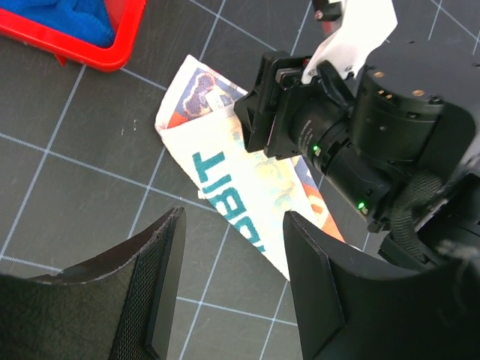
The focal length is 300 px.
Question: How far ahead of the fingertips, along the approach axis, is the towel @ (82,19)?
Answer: Approx. 18.6 centimetres

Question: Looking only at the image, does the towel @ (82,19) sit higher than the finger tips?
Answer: Yes

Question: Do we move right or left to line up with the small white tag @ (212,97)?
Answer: Left

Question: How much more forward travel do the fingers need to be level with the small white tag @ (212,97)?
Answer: Approx. 21.4 centimetres

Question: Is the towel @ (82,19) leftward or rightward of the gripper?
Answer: Left

